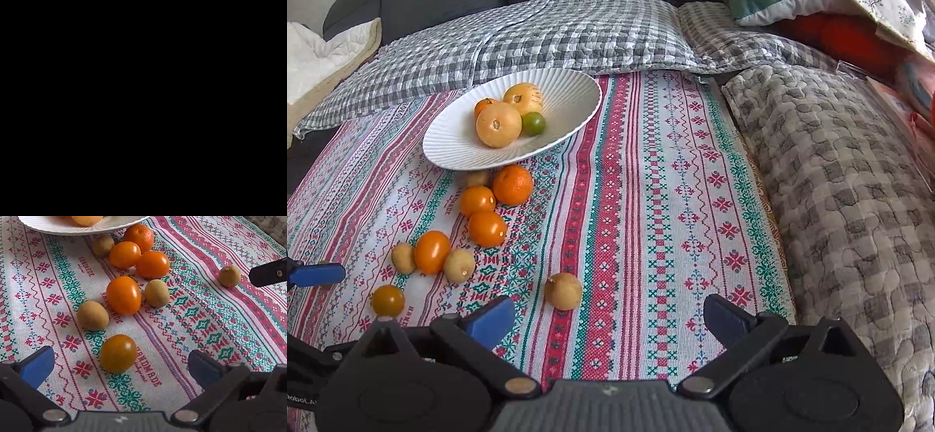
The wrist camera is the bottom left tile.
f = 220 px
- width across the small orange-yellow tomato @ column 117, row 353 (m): 0.029
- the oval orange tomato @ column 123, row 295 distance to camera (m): 0.204
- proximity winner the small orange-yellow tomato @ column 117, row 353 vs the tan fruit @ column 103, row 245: small orange-yellow tomato
